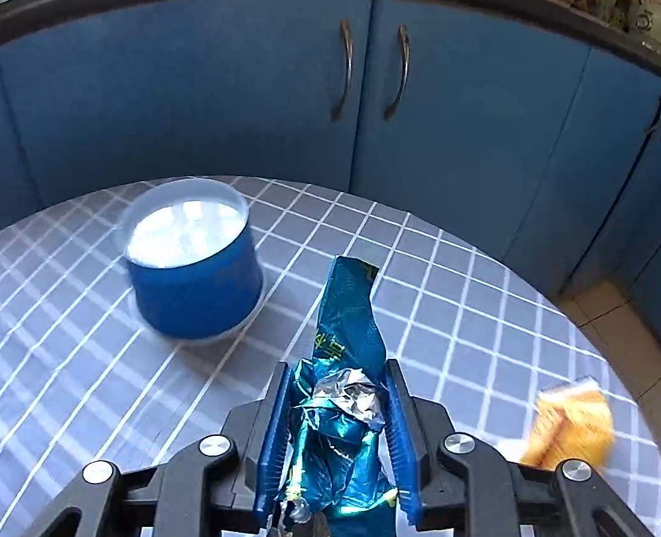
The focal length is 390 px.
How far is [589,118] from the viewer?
0.542 meters

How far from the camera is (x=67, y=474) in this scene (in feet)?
0.453

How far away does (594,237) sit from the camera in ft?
2.846

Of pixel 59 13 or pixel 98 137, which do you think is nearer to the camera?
pixel 59 13

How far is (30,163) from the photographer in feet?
1.019

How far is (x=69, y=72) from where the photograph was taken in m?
0.270

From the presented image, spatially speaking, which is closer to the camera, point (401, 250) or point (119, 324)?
point (119, 324)

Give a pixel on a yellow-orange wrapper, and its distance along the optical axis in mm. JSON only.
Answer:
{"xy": [569, 423], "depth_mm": 147}

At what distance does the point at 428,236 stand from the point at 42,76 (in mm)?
374

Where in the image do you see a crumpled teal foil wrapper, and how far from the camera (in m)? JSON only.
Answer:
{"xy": [339, 432], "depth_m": 0.091}

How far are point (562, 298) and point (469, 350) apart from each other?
1060 millimetres

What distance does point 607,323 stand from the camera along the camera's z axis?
1.027m

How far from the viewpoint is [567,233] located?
0.796 meters

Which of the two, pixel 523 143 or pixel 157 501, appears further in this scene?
pixel 523 143

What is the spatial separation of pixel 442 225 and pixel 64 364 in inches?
21.93

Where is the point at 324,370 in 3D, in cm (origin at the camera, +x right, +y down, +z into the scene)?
(-0.2, 2.8, 10.6)

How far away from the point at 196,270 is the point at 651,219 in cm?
135.6

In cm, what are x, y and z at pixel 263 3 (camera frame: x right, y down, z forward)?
(-6.3, -24.4, 29.7)

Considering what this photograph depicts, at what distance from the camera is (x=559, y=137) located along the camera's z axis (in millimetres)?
554
